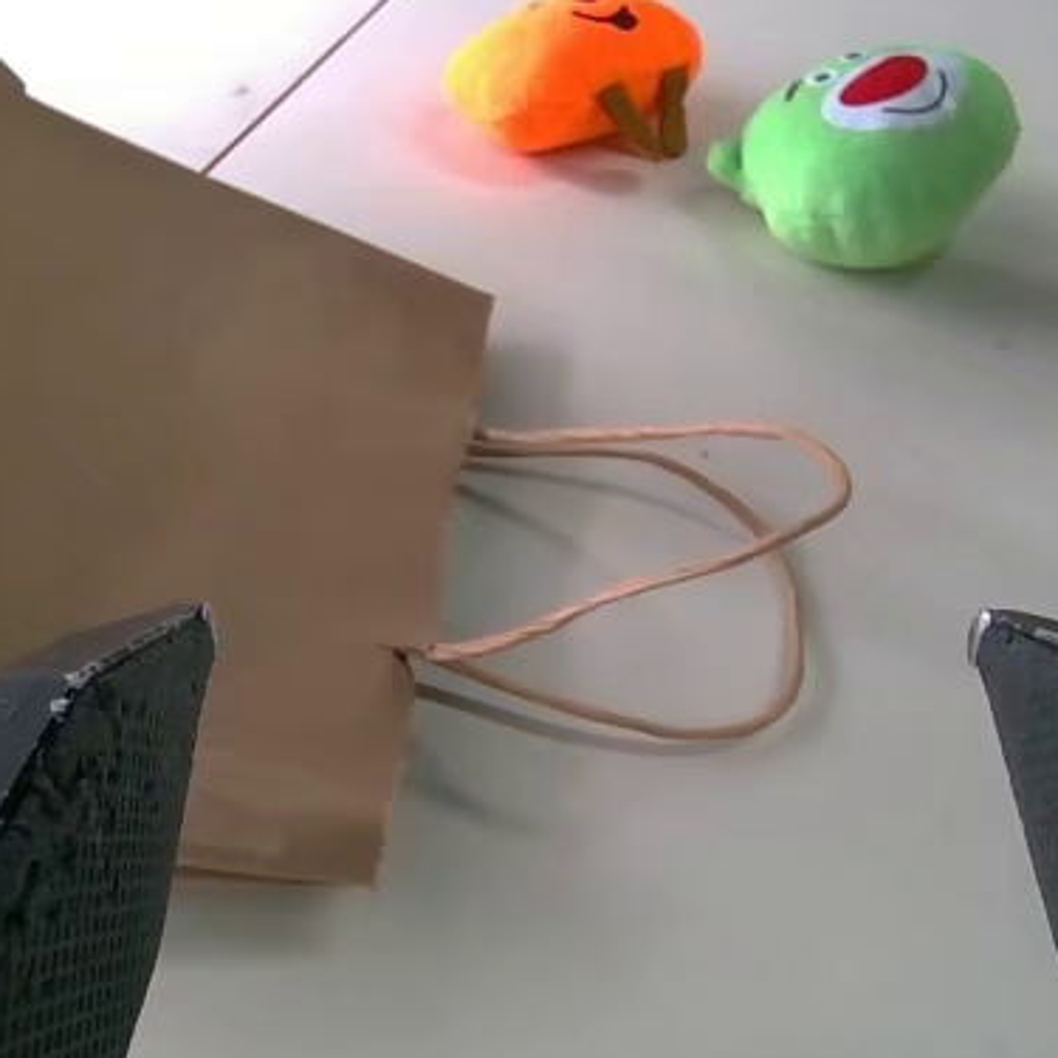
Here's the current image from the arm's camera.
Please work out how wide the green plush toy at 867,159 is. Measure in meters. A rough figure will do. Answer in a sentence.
From the image, the width of the green plush toy at 867,159 is estimated at 0.08 m.

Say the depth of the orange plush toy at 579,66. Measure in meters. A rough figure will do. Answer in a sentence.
The distance between the lens and the orange plush toy at 579,66 is 0.38 m.

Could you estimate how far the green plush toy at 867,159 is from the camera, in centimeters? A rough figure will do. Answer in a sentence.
The distance from the camera to the green plush toy at 867,159 is 34 cm.

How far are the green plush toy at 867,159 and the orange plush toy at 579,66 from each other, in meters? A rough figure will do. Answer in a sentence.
The straight-line distance between the green plush toy at 867,159 and the orange plush toy at 579,66 is 0.10 m.

